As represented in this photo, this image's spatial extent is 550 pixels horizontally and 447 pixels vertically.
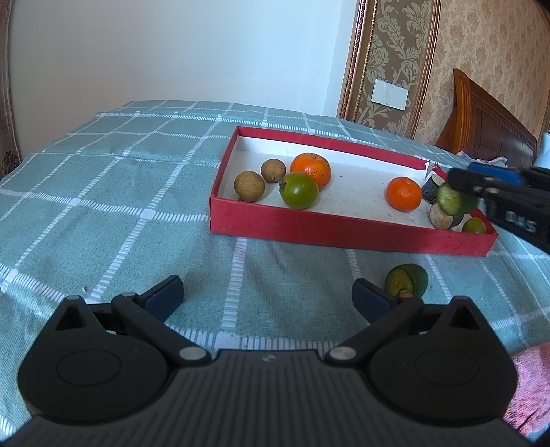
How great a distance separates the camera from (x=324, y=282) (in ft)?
0.582

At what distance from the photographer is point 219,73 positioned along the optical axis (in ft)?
2.402

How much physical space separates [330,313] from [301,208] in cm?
10.8

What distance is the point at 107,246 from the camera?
0.173 m

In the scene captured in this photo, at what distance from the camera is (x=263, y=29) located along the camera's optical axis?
2.196 ft

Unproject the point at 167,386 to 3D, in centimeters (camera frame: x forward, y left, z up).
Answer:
(4.6, 2.3, -3.8)

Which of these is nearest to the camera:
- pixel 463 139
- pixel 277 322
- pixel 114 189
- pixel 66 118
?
pixel 277 322

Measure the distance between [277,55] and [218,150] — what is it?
605mm

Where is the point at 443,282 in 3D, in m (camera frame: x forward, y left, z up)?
(0.187, -0.159, -0.059)

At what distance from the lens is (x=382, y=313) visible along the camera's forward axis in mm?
101

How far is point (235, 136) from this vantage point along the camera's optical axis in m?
0.321

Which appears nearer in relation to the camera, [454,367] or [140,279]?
[454,367]

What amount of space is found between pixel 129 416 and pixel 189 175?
26.4 centimetres

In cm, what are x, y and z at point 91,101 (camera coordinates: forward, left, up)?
(65.4, 60.2, 39.3)

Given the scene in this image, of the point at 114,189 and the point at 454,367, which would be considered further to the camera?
the point at 114,189

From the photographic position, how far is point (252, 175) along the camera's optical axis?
9.24 inches

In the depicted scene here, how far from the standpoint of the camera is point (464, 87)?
823mm

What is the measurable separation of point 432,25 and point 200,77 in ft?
3.111

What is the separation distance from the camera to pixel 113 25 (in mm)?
528

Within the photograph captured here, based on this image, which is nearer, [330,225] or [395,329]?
[395,329]

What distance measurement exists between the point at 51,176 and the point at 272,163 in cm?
28.4

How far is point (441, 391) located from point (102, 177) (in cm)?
32.6

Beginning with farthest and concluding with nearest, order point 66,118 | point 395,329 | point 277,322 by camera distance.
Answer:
1. point 66,118
2. point 277,322
3. point 395,329
